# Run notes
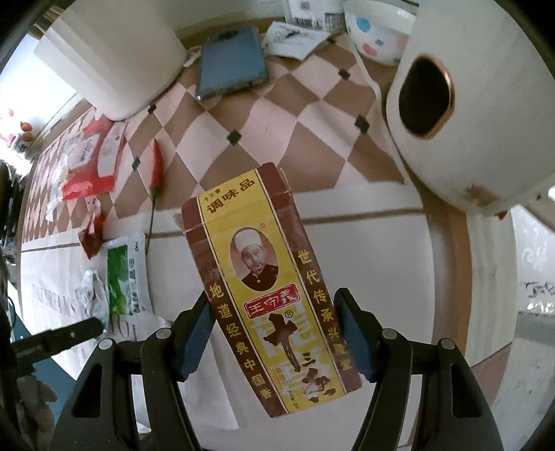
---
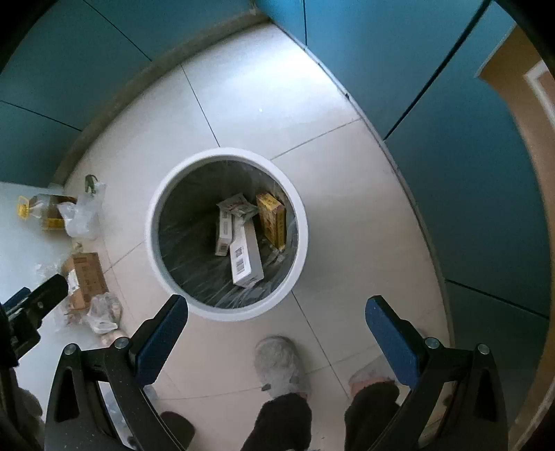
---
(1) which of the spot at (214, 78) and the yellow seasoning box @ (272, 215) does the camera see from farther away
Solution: the spot at (214, 78)
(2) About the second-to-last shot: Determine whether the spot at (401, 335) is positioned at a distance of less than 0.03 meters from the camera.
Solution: no
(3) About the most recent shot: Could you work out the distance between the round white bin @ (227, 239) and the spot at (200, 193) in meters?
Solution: approx. 0.101 meters
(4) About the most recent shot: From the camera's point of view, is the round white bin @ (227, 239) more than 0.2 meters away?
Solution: yes
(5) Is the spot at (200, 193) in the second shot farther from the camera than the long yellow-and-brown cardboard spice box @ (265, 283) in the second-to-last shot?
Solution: yes
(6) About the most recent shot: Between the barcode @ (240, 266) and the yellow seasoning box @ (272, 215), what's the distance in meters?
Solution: approx. 0.105 meters
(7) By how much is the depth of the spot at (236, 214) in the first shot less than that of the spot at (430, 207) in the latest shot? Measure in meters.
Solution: 0.234 meters
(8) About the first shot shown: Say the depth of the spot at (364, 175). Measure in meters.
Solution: approx. 0.148 meters
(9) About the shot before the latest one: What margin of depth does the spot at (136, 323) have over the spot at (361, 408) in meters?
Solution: approx. 0.041 meters
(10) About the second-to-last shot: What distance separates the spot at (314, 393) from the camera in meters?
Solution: approx. 0.090 meters
